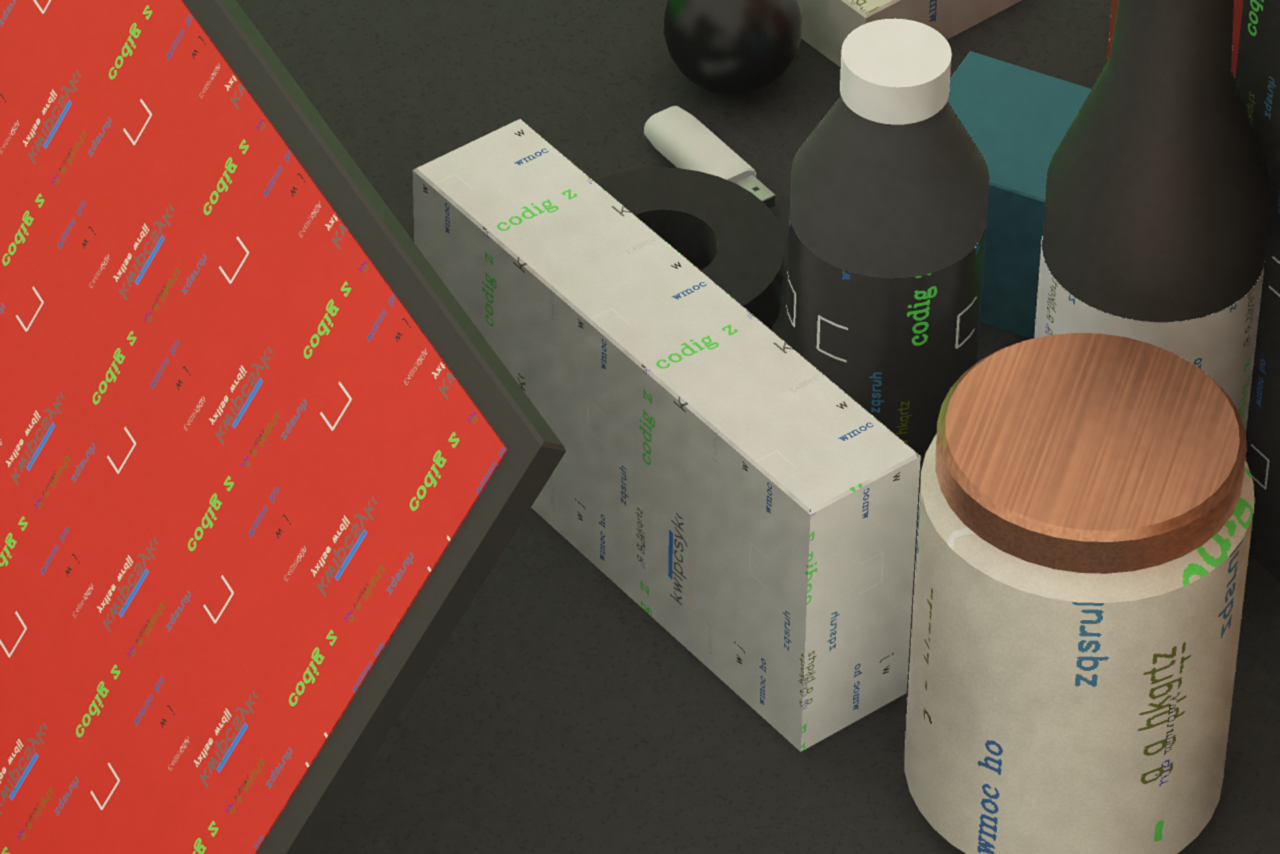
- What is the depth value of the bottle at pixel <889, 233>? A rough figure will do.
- about 1.5 metres
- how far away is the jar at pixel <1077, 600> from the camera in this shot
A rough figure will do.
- about 1.4 metres
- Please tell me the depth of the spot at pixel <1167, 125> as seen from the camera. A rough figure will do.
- about 1.5 metres
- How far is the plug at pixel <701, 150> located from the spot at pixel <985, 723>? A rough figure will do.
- about 0.3 metres
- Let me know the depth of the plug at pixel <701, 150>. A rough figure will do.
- about 1.7 metres
